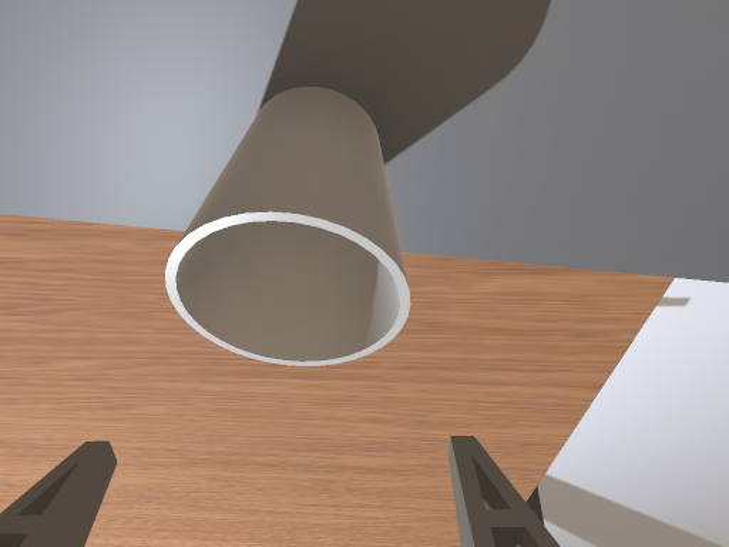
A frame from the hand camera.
Query: From the viewpoint of this shot, is the cup located at (292, 265) under 10 cm away?
Result: no
Query: Tell me the distance between the camera and the point at (698, 6). Use centimetres. Leave out the unit.
Result: 16.3
Query: How far off is the point at (76, 87) from whoever took this picture? Use centimetres. Leave out the unit.
Result: 19.2
Query: If I'm looking through this camera, how far away is the point at (44, 146)? Use centimetres. Leave out the unit.
Result: 21.2
Query: So how far is the point at (591, 195) from the cup located at (292, 265)? Use centimetres. Leave out the unit.
Result: 12.8
Query: Which one is more in the foreground, the point at (642, 332) or the point at (415, 66)?
Result: point at (415, 66)
